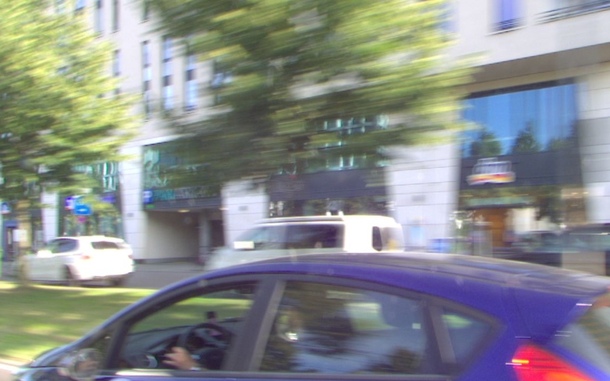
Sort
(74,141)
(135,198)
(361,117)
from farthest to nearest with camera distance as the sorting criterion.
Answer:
(135,198) → (74,141) → (361,117)

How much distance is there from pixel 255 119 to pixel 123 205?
27.8m

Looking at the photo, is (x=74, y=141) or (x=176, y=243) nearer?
(x=74, y=141)

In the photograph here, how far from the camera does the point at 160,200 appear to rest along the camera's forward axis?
3481 cm

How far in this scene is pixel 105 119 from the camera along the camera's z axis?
16301mm

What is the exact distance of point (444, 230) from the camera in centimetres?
2275

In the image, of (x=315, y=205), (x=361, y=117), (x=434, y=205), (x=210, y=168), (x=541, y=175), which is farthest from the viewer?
(x=315, y=205)

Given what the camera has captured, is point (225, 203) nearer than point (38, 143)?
No

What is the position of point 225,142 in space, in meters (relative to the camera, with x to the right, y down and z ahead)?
(-1.22, -0.71, 9.15)

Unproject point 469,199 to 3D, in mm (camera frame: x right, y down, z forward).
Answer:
(6812, 357, 22834)

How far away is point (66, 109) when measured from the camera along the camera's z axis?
53.2ft

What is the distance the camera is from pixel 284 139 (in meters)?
11.8

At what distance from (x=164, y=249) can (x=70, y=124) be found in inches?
880

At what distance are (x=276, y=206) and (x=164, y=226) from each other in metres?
9.03

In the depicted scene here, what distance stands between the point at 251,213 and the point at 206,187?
19.2 meters

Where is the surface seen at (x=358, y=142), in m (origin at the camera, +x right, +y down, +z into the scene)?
(0.89, -0.75, 9.32)

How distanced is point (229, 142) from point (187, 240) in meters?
30.9

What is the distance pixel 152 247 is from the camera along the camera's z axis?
36.9m

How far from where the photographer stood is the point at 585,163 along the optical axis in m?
8.22

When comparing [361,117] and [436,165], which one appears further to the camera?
[436,165]

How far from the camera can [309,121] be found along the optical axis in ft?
35.6

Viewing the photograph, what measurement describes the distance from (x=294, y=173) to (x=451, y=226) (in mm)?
13519

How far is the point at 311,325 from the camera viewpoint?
3714 mm
